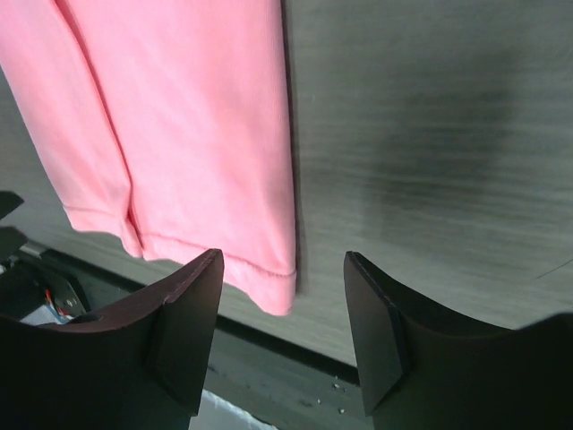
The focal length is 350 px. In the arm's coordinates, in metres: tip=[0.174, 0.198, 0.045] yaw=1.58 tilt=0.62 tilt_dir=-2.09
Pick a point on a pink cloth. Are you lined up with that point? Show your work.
Pink cloth: pixel (152, 100)
Spot straight below the gripper: (315, 222)
Offset right in the picture ≈ -0.097 m
Offset up in the picture ≈ 0.046 m
Picture right, in the arm's axes = (cos(yaw), sin(yaw)) = (cos(1.58), sin(1.58)) = (-0.009, 1.000)
Picture up, in the arm's axes = (-sin(yaw), cos(yaw)) = (-1.000, -0.009)
Move = offset right · picture right + offset up · picture up = -0.097 · (-0.009, 1.000) + 0.046 · (-1.000, -0.009) = (-0.045, -0.097) m
Target = tip + move = (0.174, 0.198) + (-0.045, -0.097) = (0.129, 0.101) m
Length of the move = √((-0.045)² + (-0.097)²) = 0.107 m
Lined up (within 0.02 m)? 0.107 ≥ 0.02, so no
